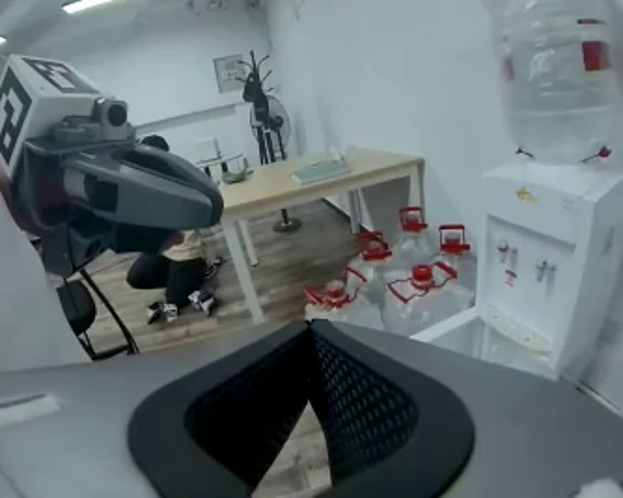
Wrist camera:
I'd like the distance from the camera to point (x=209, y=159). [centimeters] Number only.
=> 333.7
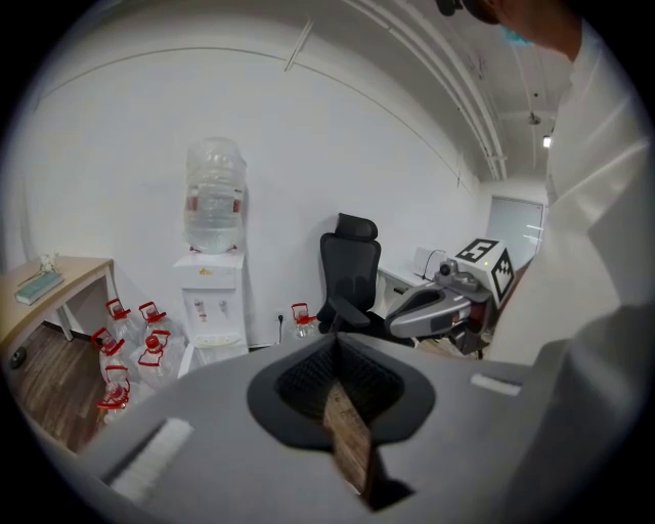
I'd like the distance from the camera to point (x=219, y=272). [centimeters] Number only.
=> 57.5
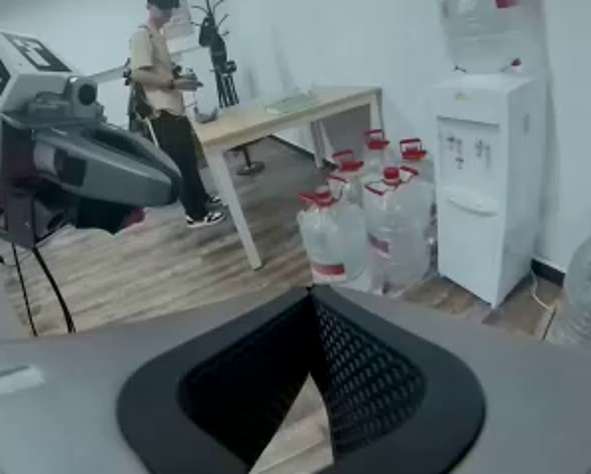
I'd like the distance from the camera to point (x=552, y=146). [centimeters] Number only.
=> 81.2
